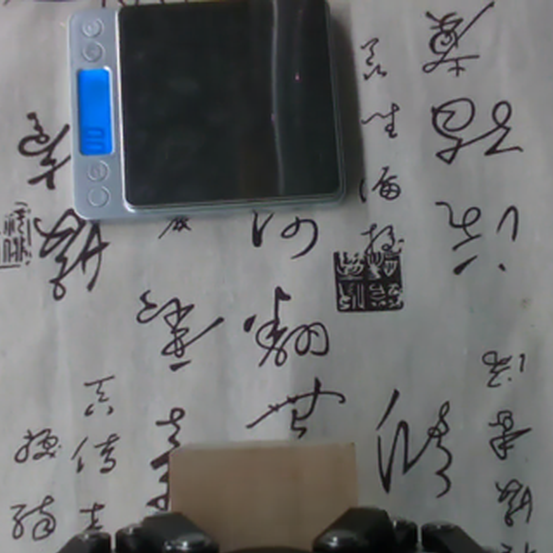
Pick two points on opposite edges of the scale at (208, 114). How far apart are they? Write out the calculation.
Actual size ≈ 12.1 cm
Edge pixels: (74, 116), (336, 98)
Size in the image = √((336 - 74)² + (116 - 98)²) = 263 px
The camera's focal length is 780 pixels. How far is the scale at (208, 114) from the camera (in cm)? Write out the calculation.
Distance = focal length × actual size / size in the image = 780 × 12.1 / 263 = 35.9 cm
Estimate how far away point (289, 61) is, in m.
0.363
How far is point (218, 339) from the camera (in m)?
0.351
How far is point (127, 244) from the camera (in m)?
0.358
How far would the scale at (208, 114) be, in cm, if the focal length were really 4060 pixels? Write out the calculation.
Distance = focal length × actual size / size in the image = 4060 × 12.1 / 263 = 186.8 cm
